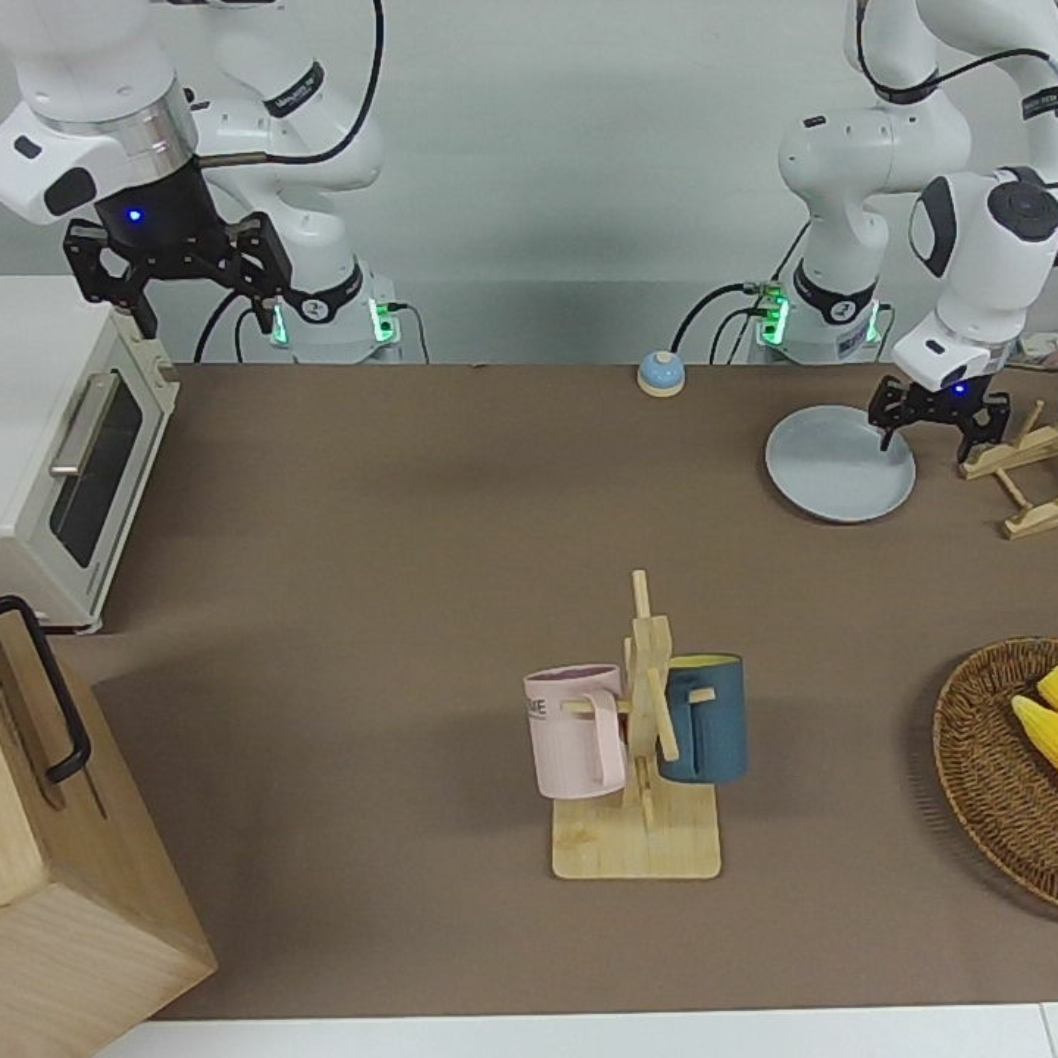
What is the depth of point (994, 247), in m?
0.851
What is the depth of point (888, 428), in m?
1.087
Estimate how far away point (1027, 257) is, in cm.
84.7
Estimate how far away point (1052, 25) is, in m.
0.885
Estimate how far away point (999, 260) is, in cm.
85.5
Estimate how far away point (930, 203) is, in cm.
93.3
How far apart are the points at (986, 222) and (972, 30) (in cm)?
20.6
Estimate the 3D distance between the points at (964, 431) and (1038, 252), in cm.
25.9
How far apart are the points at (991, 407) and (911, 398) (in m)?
0.090
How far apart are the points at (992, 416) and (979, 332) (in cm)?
15.6
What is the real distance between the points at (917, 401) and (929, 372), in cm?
11.5
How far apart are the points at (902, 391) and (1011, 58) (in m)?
0.351
